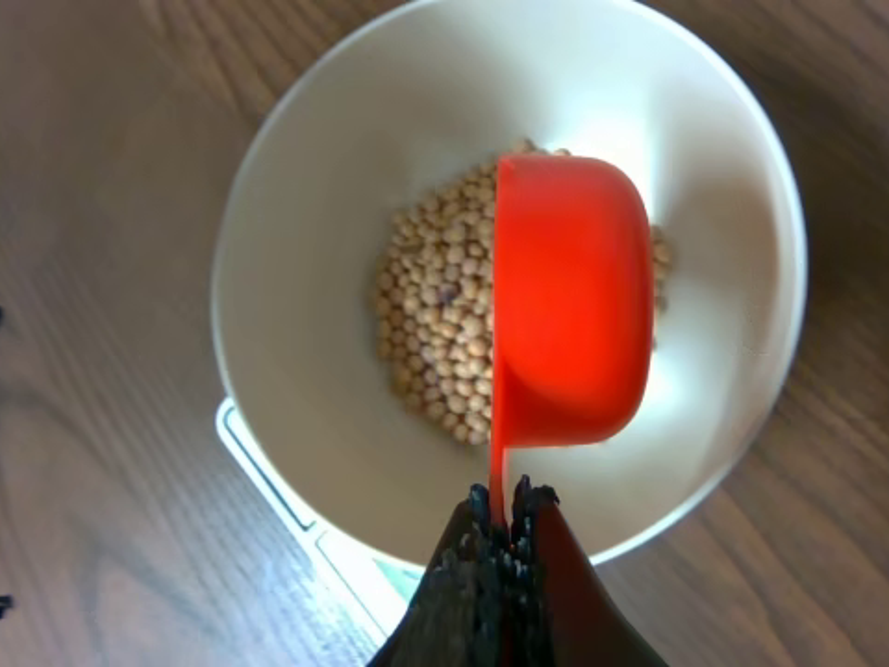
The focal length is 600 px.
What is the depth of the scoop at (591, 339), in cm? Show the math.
Real size ≈ 2.7 cm
Opposite edges: (494, 338), (651, 341)
Size in the image = √((651 − 494)² + (341 − 338)²) = 157 px
Distance from the camera = focal length × real size / size in the image = 600 × 2.7 / 157 = 10.3 cm
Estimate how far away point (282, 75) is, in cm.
31.5
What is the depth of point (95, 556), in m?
0.310
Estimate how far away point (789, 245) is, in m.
0.143
